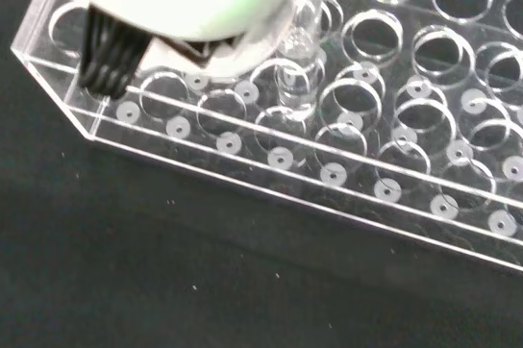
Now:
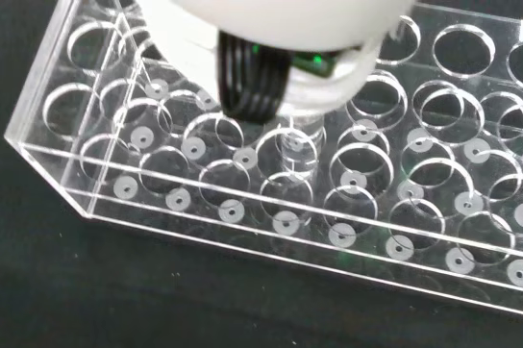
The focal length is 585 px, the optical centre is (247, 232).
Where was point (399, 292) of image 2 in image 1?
[384, 235]
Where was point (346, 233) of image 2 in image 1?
[337, 171]
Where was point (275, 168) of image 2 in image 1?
[273, 103]
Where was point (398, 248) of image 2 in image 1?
[386, 191]
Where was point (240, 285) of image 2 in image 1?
[232, 217]
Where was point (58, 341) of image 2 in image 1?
[55, 255]
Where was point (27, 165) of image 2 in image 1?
[34, 81]
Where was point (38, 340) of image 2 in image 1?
[37, 253]
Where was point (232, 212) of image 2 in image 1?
[229, 145]
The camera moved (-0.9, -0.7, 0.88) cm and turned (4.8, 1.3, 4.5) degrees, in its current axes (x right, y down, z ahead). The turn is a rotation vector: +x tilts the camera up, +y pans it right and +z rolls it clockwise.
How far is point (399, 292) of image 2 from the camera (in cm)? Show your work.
Same point in image 1: (384, 235)
Lens distortion: small
With the camera's turn undone = (384, 235) rotated by (-4.8, -1.3, -4.5) degrees = (372, 274)
Parallax in x = 372 - 399 = -27 px
Pixels from centre = 372 - 247 = 125 px
Depth = (focal length · move right - pixels from centre · move ahead) / parallax = (585 · (-0.9) - 125 · 0.88) / (-27) = (-526.5 - 110) / (-27) = -636.5 / (-27) = 23.6 cm
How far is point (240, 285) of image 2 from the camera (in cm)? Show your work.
Same point in image 1: (232, 217)
Lens distortion: small
With the camera's turn undone = (232, 217) rotated by (-4.8, -1.3, -4.5) degrees = (219, 268)
Parallax in x = 219 - 240 = -21 px
Pixels from centre = 219 - 247 = -28 px
Depth = (focal length · move right - pixels from centre · move ahead) / parallax = (585 · (-0.9) - (-28) · 0.88) / (-21) = (-526.5 - (-24.64)) / (-21) = -501.86 / (-21) = 23.9 cm
